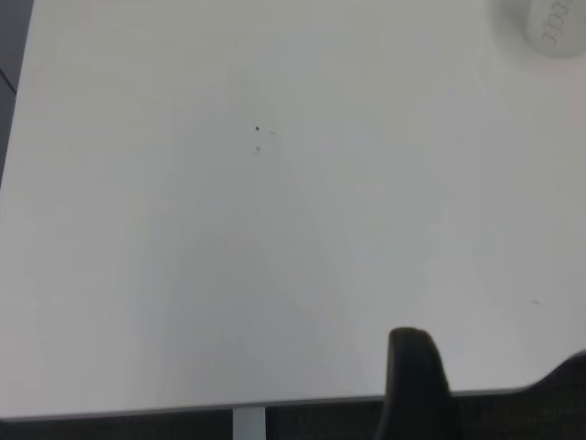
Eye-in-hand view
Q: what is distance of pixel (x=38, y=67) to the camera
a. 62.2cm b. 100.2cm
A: a
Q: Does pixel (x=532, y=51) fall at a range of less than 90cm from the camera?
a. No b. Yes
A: b
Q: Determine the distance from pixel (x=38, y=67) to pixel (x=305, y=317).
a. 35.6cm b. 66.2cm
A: a
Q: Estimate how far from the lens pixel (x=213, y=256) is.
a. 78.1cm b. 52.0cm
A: b
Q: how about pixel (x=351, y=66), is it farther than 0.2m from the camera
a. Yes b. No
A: a
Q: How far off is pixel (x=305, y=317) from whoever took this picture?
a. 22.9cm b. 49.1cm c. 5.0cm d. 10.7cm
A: b
